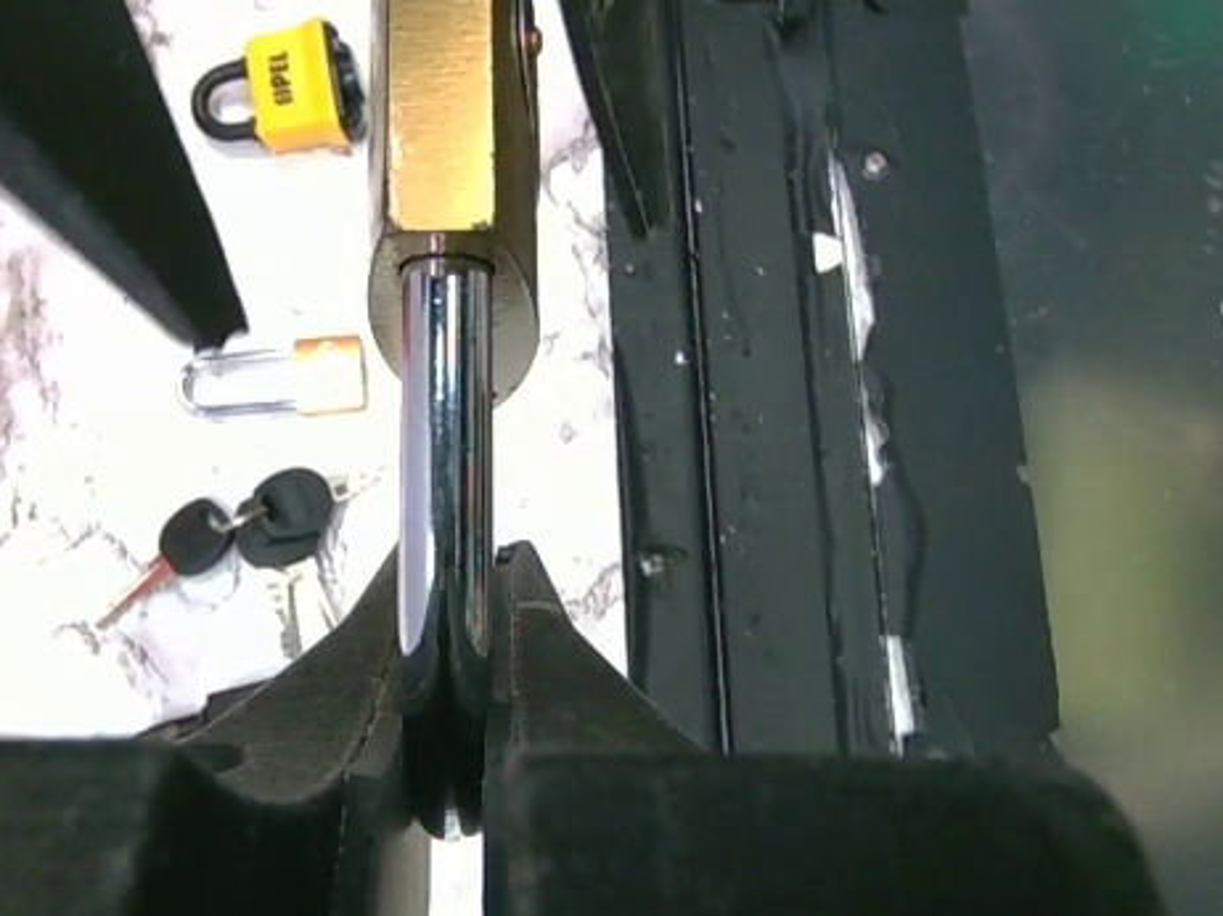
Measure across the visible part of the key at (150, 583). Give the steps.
Actual span ~ 6.2 cm
Opposite edges: (108, 626), (224, 510)
Span in the image = sqrt((224 - 108)**2 + (626 - 510)**2) = 164 px
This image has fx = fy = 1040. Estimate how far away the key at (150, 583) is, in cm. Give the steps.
Depth = focal length * actual span / span in the image = 1040 * 6.2 / 164 = 39.3 cm
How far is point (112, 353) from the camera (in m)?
0.414
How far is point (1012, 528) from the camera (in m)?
0.399
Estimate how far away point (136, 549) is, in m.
0.397
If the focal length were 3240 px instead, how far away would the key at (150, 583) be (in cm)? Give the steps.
Depth = focal length * actual span / span in the image = 3240 * 6.2 / 164 = 122.5 cm
